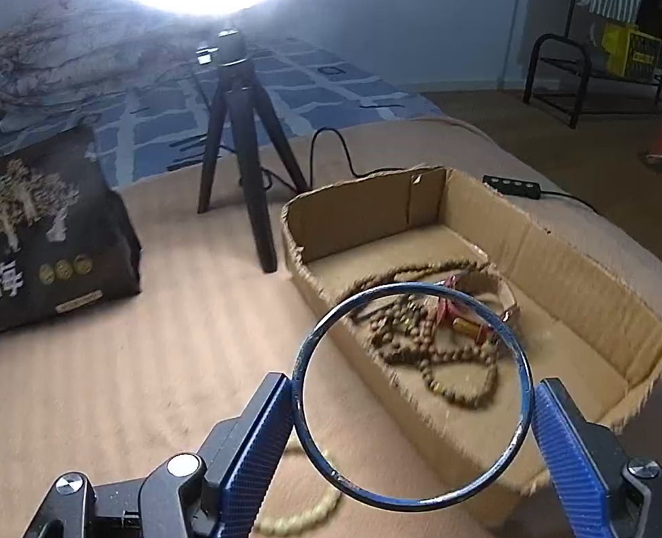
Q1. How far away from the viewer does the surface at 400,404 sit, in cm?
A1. About 20.4 cm

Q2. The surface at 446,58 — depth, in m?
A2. About 1.756 m

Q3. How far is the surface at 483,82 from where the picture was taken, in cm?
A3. About 189.5 cm

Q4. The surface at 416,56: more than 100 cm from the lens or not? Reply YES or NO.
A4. YES

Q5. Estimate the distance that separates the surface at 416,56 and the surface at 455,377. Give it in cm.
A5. About 179.2 cm

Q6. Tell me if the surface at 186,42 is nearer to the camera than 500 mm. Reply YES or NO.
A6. NO

